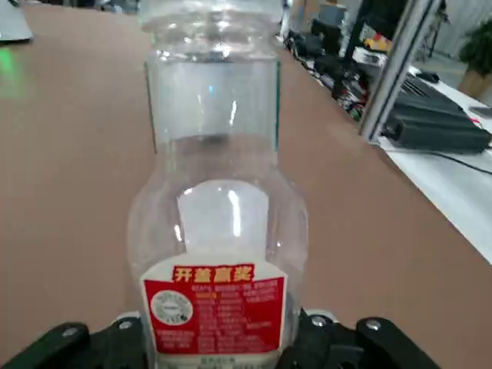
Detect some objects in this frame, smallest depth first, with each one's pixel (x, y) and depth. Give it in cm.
- black electronic device: [320, 342], 11.1 cm
- metal post: [416, 19], 55.8 cm
- black electronic device: [422, 118], 77.3 cm

